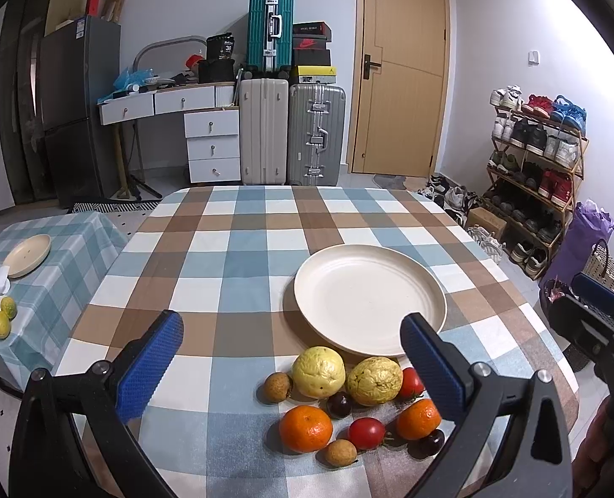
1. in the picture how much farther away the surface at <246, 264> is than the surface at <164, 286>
0.06 m
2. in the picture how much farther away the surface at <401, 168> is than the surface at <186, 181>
0.51 m
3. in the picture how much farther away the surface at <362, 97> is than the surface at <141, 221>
0.56 m
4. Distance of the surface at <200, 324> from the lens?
0.28 m
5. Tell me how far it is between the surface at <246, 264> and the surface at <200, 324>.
0.13 m
